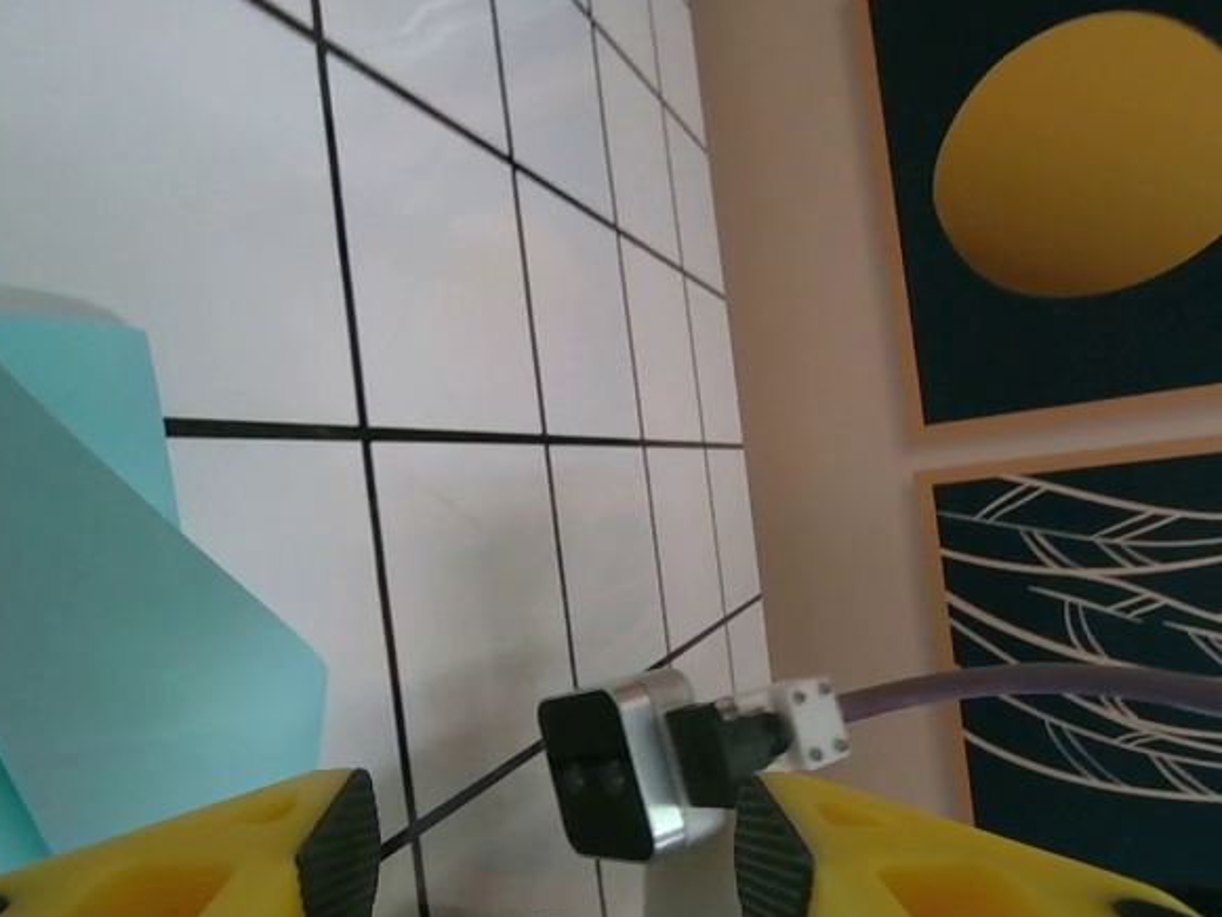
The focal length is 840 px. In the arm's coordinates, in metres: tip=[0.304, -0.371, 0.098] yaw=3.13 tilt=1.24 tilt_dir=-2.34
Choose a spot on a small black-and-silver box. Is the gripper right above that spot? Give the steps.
Small black-and-silver box: at (617, 770)
Where the gripper would land: (62, 791)
Gap right in the picture ≈ 0.101 m
Gap up in the picture ≈ 0.002 m
Picture right, in the arm's axes = (cos(yaw), sin(yaw)) = (cos(3.13), sin(3.13)) = (-1.000, 0.012)
Picture up, in the arm's axes = (-sin(yaw), cos(yaw)) = (-0.012, -1.000)
Move = gap right * picture right + gap up * picture up = 0.101 * (-1.000, 0.012) + 0.002 * (-0.012, -1.000) = (-0.101, -0.001) m
New position = tip + move = (0.304, -0.371) + (-0.101, -0.001) = (0.203, -0.372) m
Length of the move = sqrt((-0.101)^2 + (-0.001)^2) = 0.101 m
Lined up (within 0.02 m)? 0.101 >= 0.02, so no
